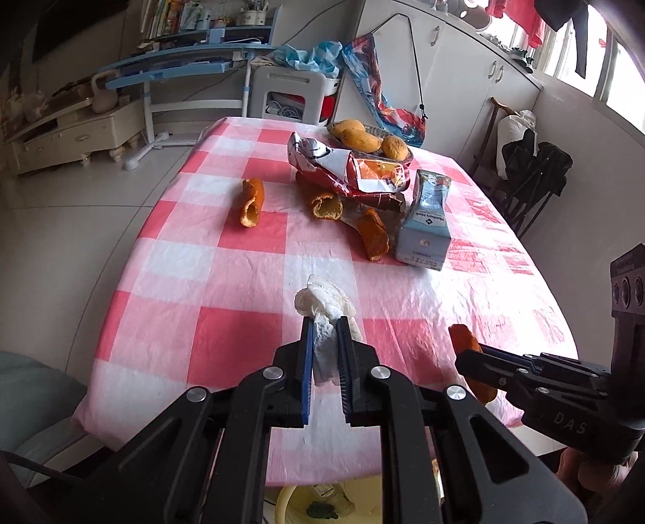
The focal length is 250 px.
Let me know the depth of the spot at 479,352. [cm] Round it.
12 centimeters

Find the depth of the crumpled white tissue. [cm] Round it.
12 centimeters

Give a pixel on the torn snack bag, and its distance along the optical axis in cm.
351,173, 22 centimeters

